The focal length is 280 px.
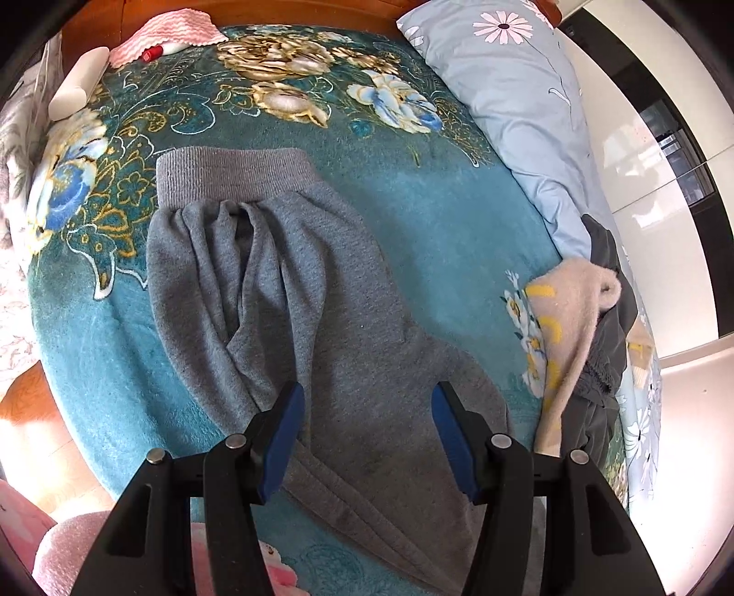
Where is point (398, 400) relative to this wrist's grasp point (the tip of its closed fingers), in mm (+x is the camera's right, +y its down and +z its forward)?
(26, 30, 78)

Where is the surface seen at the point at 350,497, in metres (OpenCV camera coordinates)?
(-0.011, 0.128, 0.170)

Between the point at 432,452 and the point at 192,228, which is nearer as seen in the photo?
the point at 192,228

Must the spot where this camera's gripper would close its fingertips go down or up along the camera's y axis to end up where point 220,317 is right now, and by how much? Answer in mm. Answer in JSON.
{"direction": "up", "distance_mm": 34}

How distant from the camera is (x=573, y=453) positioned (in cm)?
6.1

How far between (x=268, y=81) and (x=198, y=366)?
37.4 cm

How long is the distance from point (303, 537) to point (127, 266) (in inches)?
9.56

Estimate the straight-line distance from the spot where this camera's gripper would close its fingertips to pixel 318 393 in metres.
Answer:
0.062

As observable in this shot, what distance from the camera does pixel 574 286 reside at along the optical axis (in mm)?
313

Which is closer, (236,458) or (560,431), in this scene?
(236,458)

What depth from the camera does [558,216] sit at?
1.395ft

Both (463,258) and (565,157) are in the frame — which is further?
(565,157)

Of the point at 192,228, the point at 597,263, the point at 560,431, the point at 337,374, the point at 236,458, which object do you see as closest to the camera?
the point at 236,458

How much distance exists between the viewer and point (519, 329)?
0.332 m

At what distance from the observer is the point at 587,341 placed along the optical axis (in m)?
0.279

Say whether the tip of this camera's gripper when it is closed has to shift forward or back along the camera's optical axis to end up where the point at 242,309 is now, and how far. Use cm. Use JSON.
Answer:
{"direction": "forward", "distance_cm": 2.6}

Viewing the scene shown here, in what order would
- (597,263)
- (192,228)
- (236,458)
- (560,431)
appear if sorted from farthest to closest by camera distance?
(597,263)
(560,431)
(192,228)
(236,458)

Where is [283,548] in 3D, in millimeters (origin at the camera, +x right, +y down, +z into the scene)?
(-61, 172, 150)

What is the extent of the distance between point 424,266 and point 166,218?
0.236 meters

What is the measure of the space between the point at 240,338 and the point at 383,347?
10.5 centimetres

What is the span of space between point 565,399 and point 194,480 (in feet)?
1.235

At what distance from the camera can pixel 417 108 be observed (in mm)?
391

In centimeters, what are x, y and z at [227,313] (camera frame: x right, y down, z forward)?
(-8.2, -0.1, 15.4)

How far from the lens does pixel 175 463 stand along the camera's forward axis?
6.4cm

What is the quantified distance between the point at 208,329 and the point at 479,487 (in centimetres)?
14.7

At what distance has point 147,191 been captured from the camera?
6.77 inches

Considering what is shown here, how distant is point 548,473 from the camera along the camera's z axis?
0.061 m
